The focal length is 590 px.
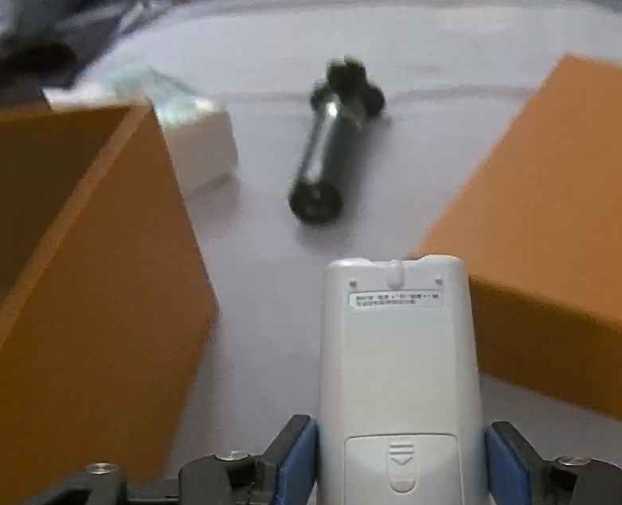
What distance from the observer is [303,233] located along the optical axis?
0.982 feet

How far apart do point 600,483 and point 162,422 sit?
0.539ft

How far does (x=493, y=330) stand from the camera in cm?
20.3

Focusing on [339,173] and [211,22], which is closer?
[339,173]

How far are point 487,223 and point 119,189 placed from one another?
0.132 meters

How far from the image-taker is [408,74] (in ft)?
1.439

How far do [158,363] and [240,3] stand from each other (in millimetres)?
550

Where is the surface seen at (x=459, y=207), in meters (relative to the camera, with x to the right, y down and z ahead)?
(0.057, -0.018, 0.228)

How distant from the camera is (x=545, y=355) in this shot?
0.638 feet

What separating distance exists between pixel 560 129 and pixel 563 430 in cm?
14.7

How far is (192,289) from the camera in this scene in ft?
0.778

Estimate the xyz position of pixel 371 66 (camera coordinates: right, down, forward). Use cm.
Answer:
(4.5, -14.7, 45.6)

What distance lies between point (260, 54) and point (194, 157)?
215 mm

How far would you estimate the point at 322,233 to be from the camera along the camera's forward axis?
0.975ft

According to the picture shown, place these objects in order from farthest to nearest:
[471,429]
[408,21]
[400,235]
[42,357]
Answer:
[408,21]
[400,235]
[42,357]
[471,429]

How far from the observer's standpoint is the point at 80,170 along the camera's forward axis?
221mm

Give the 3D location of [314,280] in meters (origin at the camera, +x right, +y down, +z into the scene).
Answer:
(0.001, 0.013, 0.272)

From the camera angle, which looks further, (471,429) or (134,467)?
(134,467)

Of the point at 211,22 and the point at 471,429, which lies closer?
the point at 471,429

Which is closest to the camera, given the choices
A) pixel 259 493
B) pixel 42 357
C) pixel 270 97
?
pixel 259 493

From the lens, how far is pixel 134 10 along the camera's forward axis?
2.132ft

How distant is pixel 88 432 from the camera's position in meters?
0.160

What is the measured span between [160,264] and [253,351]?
0.060 metres
